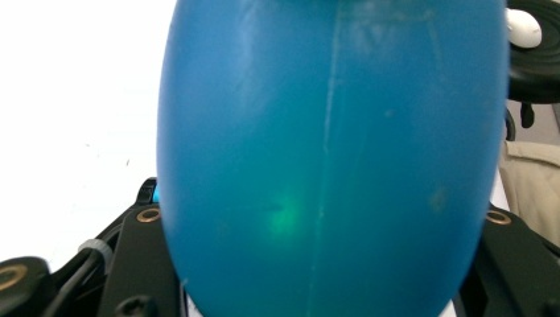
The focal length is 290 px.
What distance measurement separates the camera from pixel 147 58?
26.7 centimetres

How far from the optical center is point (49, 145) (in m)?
0.224

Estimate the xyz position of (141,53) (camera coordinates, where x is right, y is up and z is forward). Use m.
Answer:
(-0.131, 0.100, 0.271)

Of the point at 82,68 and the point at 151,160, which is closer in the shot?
the point at 151,160

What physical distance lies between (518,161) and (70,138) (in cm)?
45.4

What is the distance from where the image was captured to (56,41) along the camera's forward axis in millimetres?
282

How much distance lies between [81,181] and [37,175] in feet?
0.117

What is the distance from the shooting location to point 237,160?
2.08 inches

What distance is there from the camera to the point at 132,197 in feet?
0.666

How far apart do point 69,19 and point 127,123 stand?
0.542 feet

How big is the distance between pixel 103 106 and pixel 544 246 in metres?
0.283

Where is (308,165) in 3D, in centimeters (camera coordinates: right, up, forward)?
(0.5, -0.1, 5.1)

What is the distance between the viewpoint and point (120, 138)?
226 mm

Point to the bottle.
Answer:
(330, 152)

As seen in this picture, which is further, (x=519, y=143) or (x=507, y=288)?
(x=519, y=143)

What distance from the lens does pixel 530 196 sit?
31.3cm

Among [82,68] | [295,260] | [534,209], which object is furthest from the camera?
[534,209]

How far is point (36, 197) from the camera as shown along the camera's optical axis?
8.03 inches
